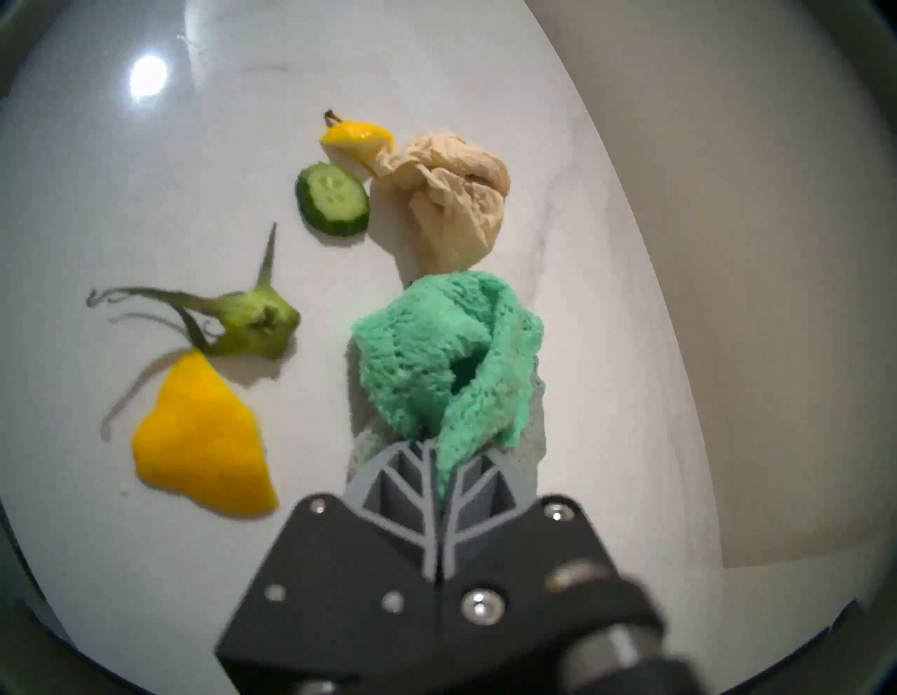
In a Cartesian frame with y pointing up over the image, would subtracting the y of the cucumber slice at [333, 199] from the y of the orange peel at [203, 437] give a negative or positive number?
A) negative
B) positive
A
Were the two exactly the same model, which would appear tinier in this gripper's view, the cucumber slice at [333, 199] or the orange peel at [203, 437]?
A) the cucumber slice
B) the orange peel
A
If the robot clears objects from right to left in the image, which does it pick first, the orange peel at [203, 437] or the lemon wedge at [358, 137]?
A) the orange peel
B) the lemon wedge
B
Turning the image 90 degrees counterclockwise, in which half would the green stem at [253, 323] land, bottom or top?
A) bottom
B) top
A
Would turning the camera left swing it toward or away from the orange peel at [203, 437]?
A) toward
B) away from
A
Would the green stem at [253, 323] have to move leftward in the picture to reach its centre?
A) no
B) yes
A
